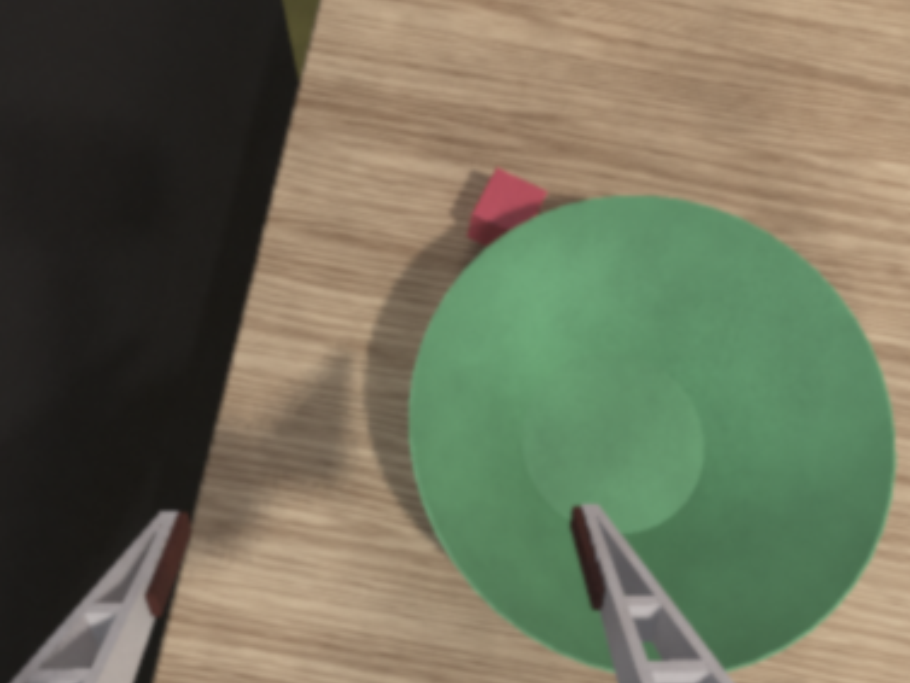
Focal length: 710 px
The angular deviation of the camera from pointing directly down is 17 deg.
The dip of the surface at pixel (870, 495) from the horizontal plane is 52 deg.
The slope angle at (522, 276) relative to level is 46 deg.
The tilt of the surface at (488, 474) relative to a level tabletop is 43 deg.
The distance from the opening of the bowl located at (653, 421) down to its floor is 5.7 centimetres.
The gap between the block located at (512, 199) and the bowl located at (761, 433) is 2.6 centimetres.
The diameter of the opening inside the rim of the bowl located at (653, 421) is 20.6 centimetres.
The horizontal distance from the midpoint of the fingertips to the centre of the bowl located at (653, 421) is 12.3 centimetres.
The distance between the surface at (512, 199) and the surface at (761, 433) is 16.7 centimetres.
